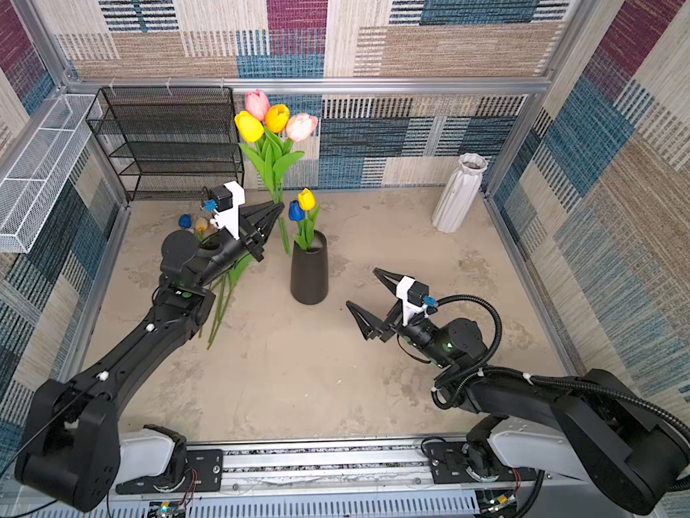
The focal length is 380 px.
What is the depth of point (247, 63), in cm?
94.7
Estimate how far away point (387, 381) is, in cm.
86.0
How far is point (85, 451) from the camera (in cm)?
41.0
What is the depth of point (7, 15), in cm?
77.7
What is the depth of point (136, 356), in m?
0.495
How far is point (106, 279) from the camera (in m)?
1.056
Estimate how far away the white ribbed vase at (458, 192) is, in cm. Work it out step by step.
Real size ≈ 23.6 cm
Edges: (443, 231), (474, 153)
Size in pixels = √((474 − 443)² + (231 − 153)²) = 84 px
Depth = focal length × real size / size in pixels = 380 × 23.6 / 84 = 106.8 cm
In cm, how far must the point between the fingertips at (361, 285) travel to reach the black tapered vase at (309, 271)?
18.2
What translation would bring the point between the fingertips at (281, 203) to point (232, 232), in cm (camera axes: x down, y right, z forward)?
5.2, -7.9, -5.8
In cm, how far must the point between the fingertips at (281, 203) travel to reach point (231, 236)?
11.2
